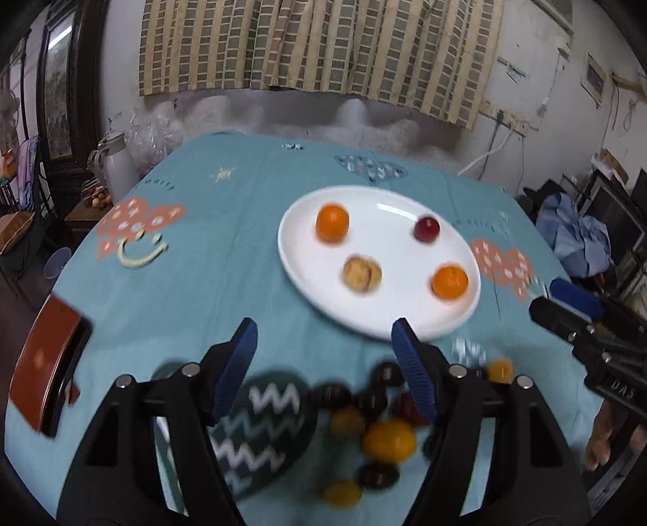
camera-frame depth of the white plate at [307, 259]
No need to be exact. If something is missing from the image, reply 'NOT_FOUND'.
29 cm
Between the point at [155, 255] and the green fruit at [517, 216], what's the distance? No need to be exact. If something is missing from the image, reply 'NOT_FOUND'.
NOT_FOUND
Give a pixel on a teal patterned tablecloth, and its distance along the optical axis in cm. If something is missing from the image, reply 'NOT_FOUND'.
[227, 259], 27 cm
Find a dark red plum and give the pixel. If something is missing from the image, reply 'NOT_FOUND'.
[426, 229]
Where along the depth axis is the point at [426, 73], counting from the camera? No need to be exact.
70 cm
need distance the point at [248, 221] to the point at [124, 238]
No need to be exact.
18 cm
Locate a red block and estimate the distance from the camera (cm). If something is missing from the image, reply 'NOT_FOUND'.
NOT_FOUND
